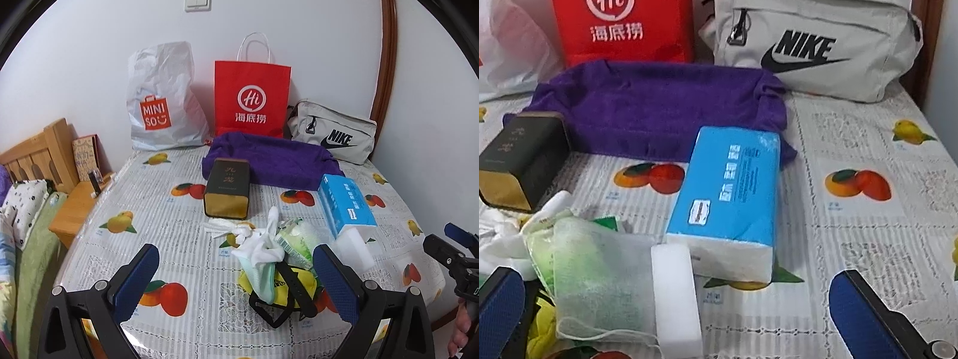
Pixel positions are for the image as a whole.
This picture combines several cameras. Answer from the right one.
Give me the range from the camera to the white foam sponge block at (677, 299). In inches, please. ~9.4in.
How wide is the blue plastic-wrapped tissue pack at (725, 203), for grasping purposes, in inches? ~3.5in.
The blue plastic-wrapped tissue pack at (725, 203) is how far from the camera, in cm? ~30.0cm.
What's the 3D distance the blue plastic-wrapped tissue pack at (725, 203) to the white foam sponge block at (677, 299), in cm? ~9.6cm.
